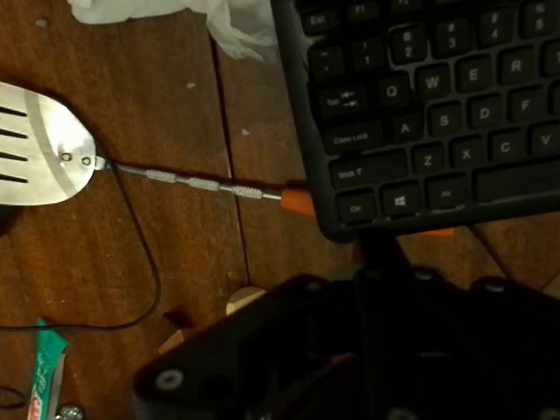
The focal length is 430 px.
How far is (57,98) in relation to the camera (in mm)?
258

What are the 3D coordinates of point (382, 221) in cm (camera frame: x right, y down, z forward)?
(5.7, 0.7, 23.4)

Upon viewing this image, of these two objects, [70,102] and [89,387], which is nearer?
[70,102]

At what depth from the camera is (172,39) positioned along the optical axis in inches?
9.37

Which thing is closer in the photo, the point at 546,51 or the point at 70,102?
the point at 546,51

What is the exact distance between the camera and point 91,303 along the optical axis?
1.035 ft

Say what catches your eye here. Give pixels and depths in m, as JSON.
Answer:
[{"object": "slotted spatula", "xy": [5, 134], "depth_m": 0.255}]

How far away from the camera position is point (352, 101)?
20.7 centimetres

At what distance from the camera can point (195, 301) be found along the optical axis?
303 mm

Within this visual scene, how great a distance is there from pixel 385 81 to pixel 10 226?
262 mm

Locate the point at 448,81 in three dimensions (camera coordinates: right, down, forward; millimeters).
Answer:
(80, -61, 201)

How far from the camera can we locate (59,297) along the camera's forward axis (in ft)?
1.040

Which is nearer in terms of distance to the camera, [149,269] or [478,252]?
[478,252]

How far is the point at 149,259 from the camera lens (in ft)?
0.877

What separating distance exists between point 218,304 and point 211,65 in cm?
15.9

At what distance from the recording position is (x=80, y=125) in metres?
0.260

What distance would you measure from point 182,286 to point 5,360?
0.172 meters

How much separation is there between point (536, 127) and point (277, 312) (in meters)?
0.173
